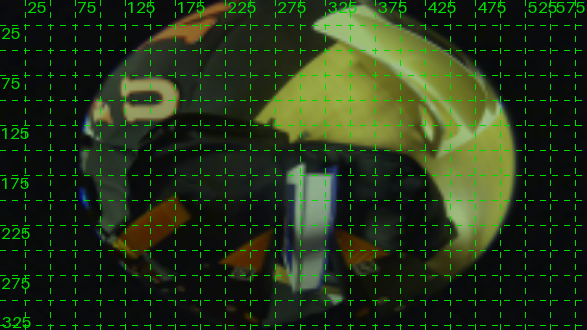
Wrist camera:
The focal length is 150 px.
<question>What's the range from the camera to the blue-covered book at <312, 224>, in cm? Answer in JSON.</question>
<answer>{"value_cm": 10.8}</answer>
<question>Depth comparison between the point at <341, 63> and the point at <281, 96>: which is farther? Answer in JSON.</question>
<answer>{"value": "point at <281, 96>"}</answer>
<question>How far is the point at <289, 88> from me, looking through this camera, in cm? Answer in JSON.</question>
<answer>{"value_cm": 46.8}</answer>
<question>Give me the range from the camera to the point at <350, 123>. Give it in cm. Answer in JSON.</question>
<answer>{"value_cm": 27.0}</answer>
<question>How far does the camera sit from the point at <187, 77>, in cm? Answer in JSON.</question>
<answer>{"value_cm": 29.5}</answer>
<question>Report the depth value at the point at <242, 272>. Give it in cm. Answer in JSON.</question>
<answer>{"value_cm": 6.3}</answer>
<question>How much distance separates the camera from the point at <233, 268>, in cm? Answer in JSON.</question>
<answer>{"value_cm": 6.5}</answer>
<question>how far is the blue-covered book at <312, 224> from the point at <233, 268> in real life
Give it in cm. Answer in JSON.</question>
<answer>{"value_cm": 6.9}</answer>
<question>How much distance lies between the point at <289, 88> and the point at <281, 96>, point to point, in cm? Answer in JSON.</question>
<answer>{"value_cm": 5.0}</answer>
